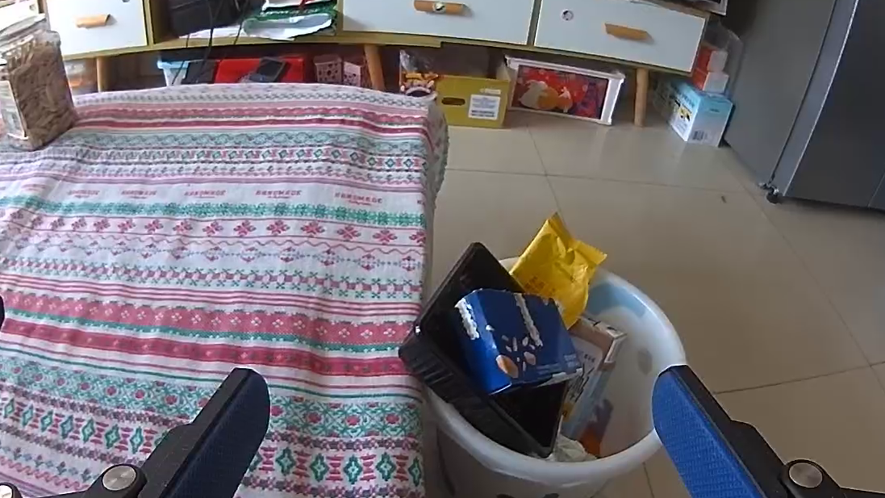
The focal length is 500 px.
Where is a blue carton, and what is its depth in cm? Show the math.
Position in the image: (514, 343)
Edges: (501, 289), (530, 387)
Span in the image = √((530 − 501)² + (387 − 289)²) = 102 px
Real span ≈ 6.1 cm
Depth = focal length × real span ÷ span in the image = 500 × 6.1 ÷ 102 = 29.9 cm
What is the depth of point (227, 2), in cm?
110.9
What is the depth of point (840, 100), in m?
0.92
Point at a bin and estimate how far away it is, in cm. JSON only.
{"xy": [540, 483], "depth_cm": 25.4}
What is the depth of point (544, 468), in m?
0.25
